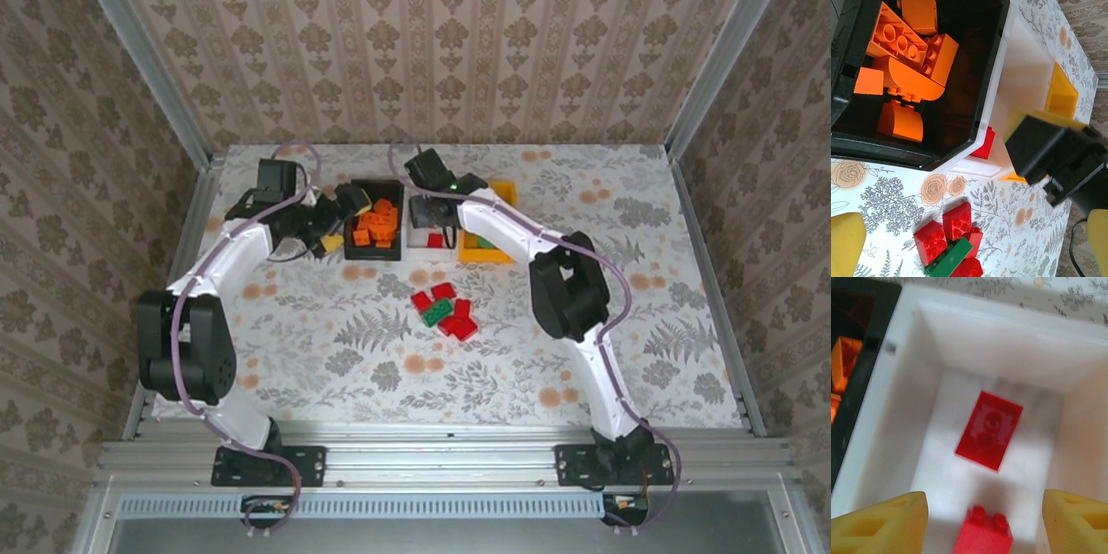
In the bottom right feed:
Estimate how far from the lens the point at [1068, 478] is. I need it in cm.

The point at [1068, 478] lies at roughly 12.8 cm from the camera.

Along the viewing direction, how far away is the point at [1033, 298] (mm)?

Looking through the camera, the point at [1033, 298] is about 192 mm away.

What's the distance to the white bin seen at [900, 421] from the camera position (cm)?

Seen from the camera, the white bin seen at [900, 421] lies at a depth of 12.3 cm.

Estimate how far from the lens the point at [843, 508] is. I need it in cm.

The distance between the lens and the point at [843, 508] is 9.7 cm.

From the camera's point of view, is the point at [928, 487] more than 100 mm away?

yes

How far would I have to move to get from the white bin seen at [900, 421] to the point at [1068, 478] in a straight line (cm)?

The direct distance between the white bin seen at [900, 421] and the point at [1068, 478] works out to 10.1 cm.

